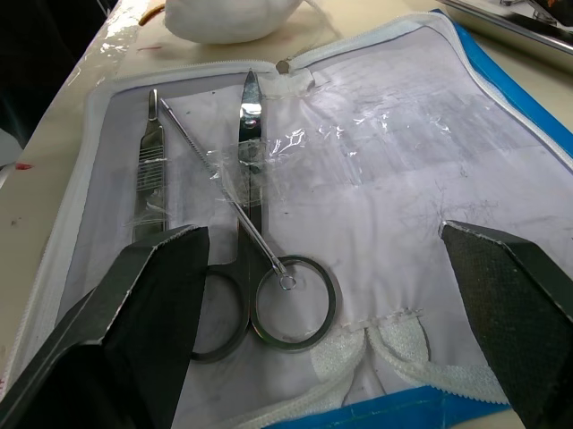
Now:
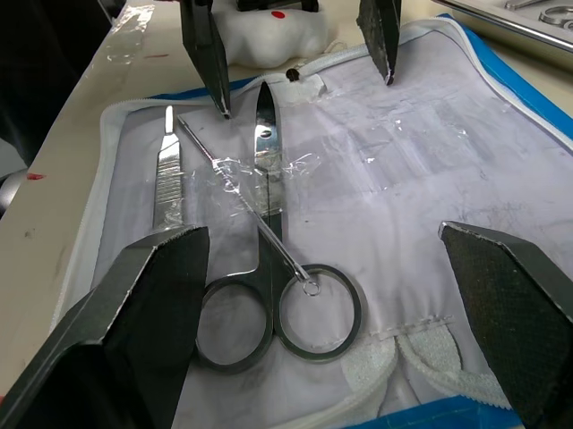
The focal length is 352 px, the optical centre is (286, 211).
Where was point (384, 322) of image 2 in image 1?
[356, 314]
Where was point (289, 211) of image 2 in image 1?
[270, 203]
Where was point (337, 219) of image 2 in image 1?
[317, 212]
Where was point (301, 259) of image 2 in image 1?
[279, 251]
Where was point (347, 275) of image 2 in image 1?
[324, 267]
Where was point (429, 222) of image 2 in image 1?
[407, 216]
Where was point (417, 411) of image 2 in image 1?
[382, 401]
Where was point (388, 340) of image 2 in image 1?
[358, 332]
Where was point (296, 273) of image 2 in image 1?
[274, 267]
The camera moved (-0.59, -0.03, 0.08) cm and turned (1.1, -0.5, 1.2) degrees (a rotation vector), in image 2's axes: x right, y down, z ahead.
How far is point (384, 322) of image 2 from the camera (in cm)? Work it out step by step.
In image 1: (356, 314)
Lens distortion: small
With the camera's turn undone = (356, 314) rotated by (-1.1, 0.5, -1.2) degrees = (362, 320)
Disparity in x = 362 - 384 = -22 px
Pixels from centre = 362 - 286 = 76 px
Depth = (focal length × move right - pixels from centre × move ahead) / disparity = (352 × (-0.59) - 76 × 0.08) / (-22) = (-207.68 - 6.08) / (-22) = -213.76 / (-22) = 9.7 cm
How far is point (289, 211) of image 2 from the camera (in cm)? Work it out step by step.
In image 1: (270, 203)
Lens distortion: small
With the camera's turn undone = (270, 203) rotated by (-1.1, 0.5, -1.2) degrees = (273, 210)
Disparity in x = 273 - 289 = -16 px
Pixels from centre = 273 - 286 = -13 px
Depth = (focal length × move right - pixels from centre × move ahead) / disparity = (352 × (-0.59) - (-13) × 0.08) / (-16) = (-207.68 - (-1.04)) / (-16) = -206.64 / (-16) = 12.9 cm
